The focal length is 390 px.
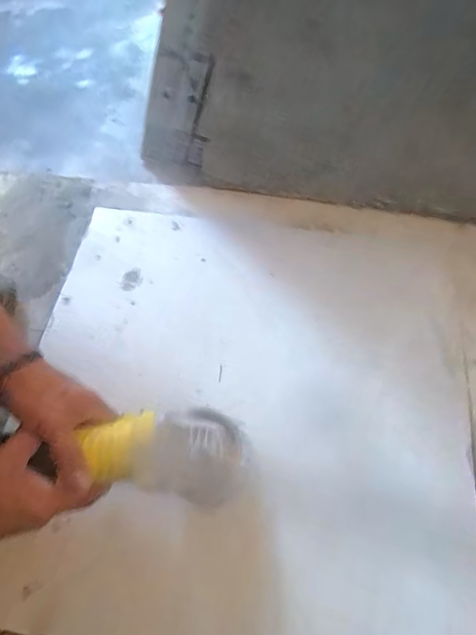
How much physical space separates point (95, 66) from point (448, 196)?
852 mm

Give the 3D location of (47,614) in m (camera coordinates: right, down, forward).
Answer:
(-0.202, 0.310, 0.386)

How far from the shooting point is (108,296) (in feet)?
1.930

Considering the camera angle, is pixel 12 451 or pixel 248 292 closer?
pixel 12 451

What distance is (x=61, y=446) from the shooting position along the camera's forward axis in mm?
335

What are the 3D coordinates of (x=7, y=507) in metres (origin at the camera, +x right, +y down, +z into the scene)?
(-0.196, 0.160, 0.310)

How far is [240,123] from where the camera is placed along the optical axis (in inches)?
26.35

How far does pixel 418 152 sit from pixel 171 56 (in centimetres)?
41.9

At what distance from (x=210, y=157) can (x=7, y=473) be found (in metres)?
0.626

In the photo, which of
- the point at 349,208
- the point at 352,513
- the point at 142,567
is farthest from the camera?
the point at 349,208

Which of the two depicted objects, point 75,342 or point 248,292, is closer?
point 75,342

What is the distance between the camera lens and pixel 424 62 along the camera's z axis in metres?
0.522

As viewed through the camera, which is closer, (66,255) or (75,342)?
(75,342)

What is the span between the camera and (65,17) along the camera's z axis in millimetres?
1103

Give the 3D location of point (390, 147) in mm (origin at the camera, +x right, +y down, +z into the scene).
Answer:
(234, -269, 653)

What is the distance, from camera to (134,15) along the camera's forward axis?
48.49 inches

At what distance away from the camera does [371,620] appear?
0.421 metres

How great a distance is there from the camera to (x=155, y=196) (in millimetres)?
715

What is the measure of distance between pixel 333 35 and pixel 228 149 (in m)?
0.250

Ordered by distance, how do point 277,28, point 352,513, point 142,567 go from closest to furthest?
point 142,567
point 352,513
point 277,28

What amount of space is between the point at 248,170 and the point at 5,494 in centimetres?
63.9

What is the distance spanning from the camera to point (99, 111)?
0.875 meters

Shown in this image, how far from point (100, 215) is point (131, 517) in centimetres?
48.6
